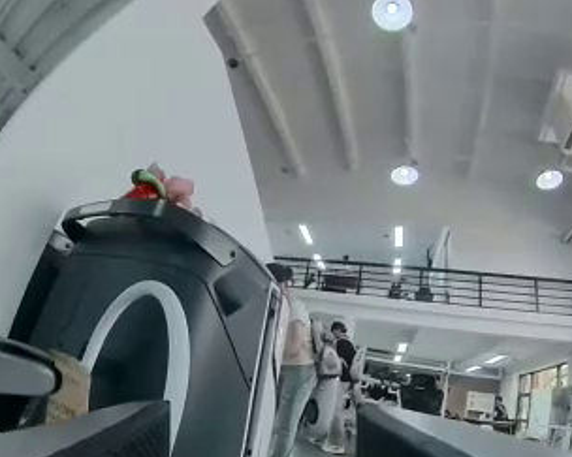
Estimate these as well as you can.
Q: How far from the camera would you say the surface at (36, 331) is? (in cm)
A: 51.8 centimetres
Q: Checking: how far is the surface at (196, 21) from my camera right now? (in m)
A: 1.137 metres
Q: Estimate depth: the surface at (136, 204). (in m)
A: 0.511 metres
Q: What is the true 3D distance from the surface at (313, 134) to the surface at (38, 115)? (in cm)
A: 667.9 centimetres
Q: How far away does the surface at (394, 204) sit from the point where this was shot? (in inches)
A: 302.5 inches
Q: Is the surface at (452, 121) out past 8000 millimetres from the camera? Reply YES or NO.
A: NO
